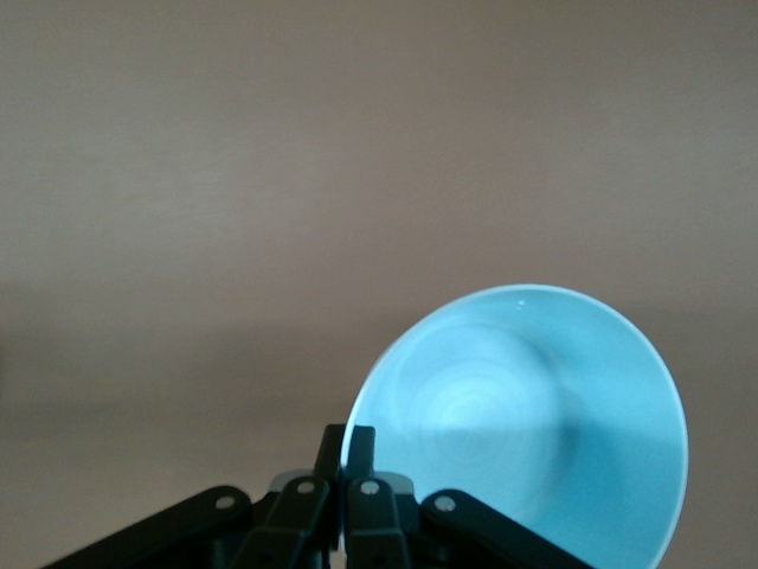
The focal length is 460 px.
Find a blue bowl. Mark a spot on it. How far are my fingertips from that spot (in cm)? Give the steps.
Where the fingertips would meet: at (351, 453), depth ~ 16.4 cm
Blue bowl: at (525, 397), depth ~ 18.2 cm
Forward = object depth - fingertip depth = 18.2 - 16.4 = 1.8 cm
Right of the fingertips ~ 6.8 cm
Down from the fingertips ~ -1.5 cm
Distance = sqrt(forward**2 + right**2 + down**2) = sqrt(1.8**2 + 6.8**2 + (-1.5)**2) = 7.2 cm
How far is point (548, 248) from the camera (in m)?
0.337
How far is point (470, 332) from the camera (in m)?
0.180
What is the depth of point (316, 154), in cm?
32.6
